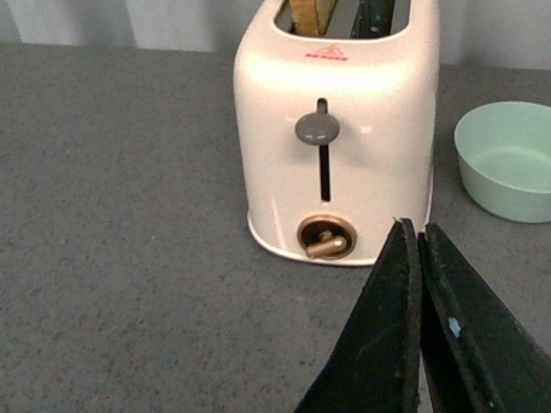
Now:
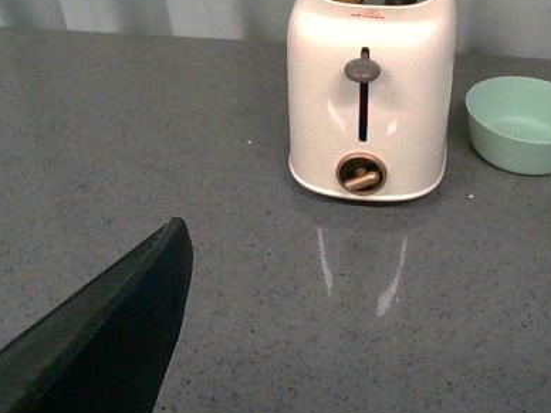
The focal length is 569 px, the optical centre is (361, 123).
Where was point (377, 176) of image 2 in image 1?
[343, 242]
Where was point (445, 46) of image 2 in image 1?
[423, 85]
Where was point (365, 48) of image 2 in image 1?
[322, 100]
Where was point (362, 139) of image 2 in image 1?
[325, 199]
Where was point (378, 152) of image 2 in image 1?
[345, 213]
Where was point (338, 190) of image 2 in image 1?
[301, 254]
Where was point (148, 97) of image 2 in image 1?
[100, 125]
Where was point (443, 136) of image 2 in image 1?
[424, 186]
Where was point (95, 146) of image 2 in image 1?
[34, 190]
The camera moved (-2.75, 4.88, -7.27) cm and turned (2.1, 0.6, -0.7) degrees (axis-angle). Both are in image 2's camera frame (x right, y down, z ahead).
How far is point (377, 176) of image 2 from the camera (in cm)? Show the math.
Match in image 1: (343, 242)
Lens distortion: small
With the camera's turn undone = (343, 242) rotated by (-2.1, -0.6, 0.7) degrees = (335, 264)
Parallax in y = 264 - 176 = 88 px
Pixels from centre = 264 - 123 = 141 px
Depth = (focal length * move down - pixels from centre * move ahead) / parallax = (569 * 4.88 - 141 * (-7.27)) / 88 = (2776.72 - (-1025.07)) / 88 = 3801.79 / 88 = 43.2 cm
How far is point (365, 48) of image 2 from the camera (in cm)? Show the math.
Match in image 1: (322, 100)
Lens distortion: small
With the camera's turn undone = (322, 100) rotated by (-2.1, -0.6, 0.7) degrees = (316, 120)
Parallax in y = 120 - 48 = 72 px
Pixels from centre = 120 - 123 = -3 px
Depth = (focal length * move down - pixels from centre * move ahead) / parallax = (569 * 4.88 - (-3) * (-7.27)) / 72 = (2776.72 - 21.81) / 72 = 2754.91 / 72 = 38.3 cm
